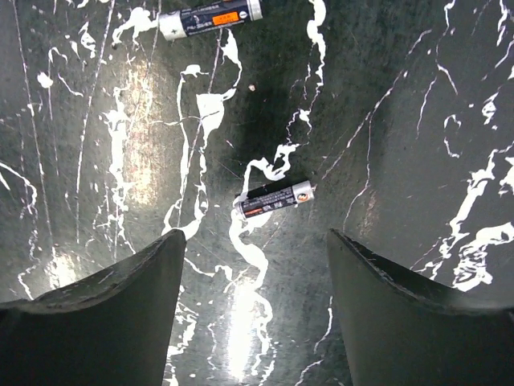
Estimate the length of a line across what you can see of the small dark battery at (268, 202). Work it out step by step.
Actual size: about 4.2 cm
Edge pixels: (238, 212), (312, 189)
Size in pixels = sqrt((312 - 238)^2 + (212 - 189)^2) = 77 px
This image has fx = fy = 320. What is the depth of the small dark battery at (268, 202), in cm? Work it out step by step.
Distance = focal length * actual size / size in pixels = 320 * 4.2 / 77 = 17.5 cm
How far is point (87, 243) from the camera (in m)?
0.189
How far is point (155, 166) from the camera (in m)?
0.166
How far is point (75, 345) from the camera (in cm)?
6.0
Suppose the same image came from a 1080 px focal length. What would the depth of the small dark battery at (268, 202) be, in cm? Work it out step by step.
Distance = focal length * actual size / size in pixels = 1080 * 4.2 / 77 = 58.9 cm
